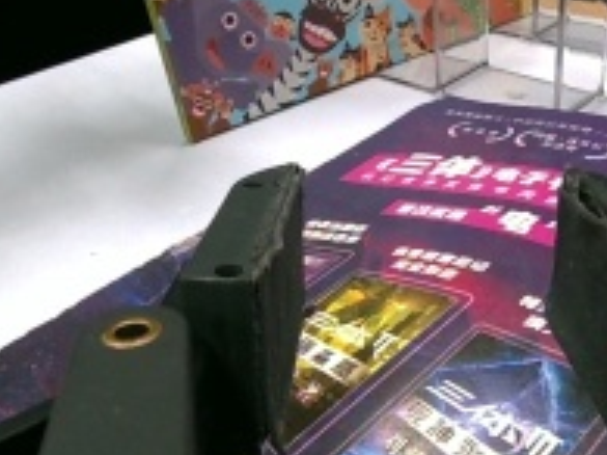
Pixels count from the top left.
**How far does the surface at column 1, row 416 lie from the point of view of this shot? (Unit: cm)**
20.0 cm

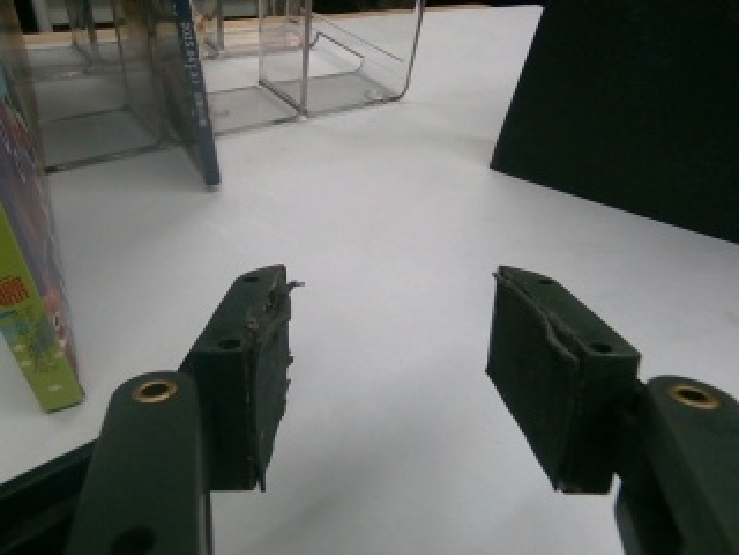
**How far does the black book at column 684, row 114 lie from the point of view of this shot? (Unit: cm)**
22.8 cm

